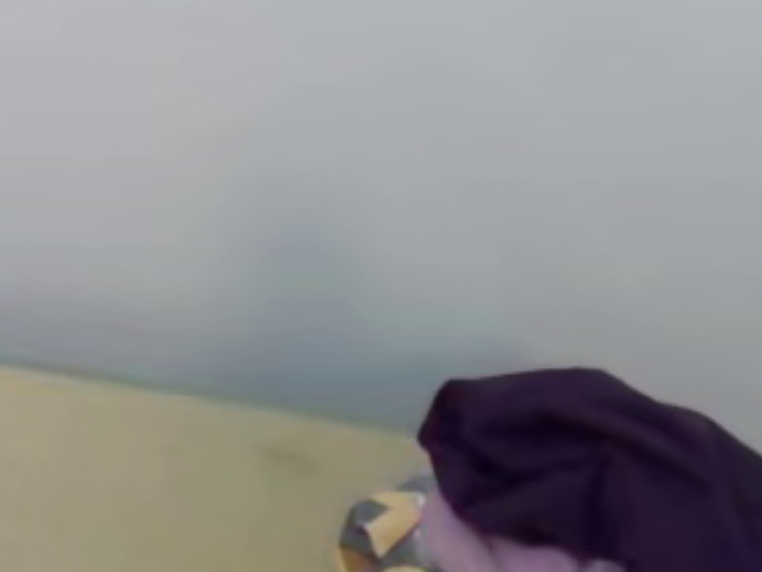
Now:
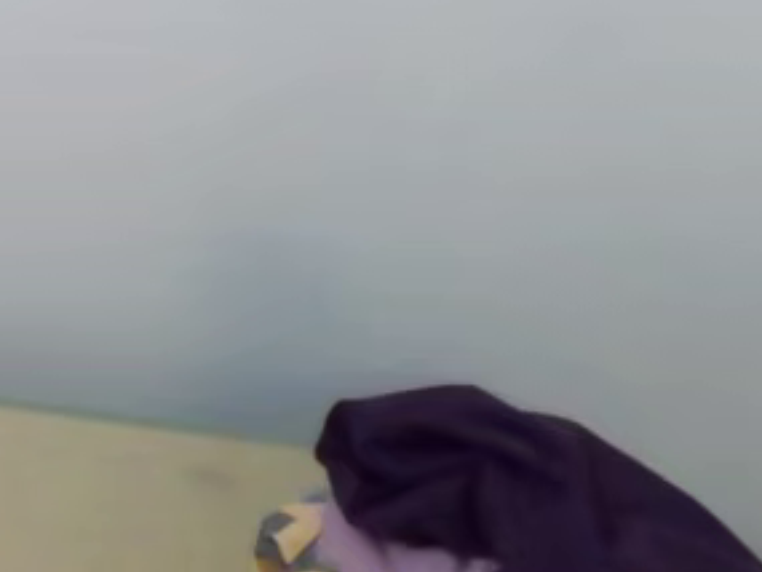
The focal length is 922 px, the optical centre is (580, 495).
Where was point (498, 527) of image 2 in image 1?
[624, 527]
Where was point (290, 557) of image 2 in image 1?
[381, 550]
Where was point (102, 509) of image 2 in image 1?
[169, 489]
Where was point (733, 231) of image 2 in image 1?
out of view
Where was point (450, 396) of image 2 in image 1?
[577, 381]
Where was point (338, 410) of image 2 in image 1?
[447, 390]
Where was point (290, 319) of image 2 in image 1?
[375, 292]
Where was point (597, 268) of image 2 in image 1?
[704, 253]
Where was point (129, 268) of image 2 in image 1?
[204, 231]
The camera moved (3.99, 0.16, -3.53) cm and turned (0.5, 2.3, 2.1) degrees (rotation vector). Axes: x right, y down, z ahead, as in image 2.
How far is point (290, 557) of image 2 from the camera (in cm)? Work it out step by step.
In image 1: (381, 550)
Lens distortion: too large to triangulate
Depth ≈ 45.1 cm
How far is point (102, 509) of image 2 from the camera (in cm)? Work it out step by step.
In image 1: (169, 489)
Lens distortion: too large to triangulate
Depth ≈ 49.2 cm
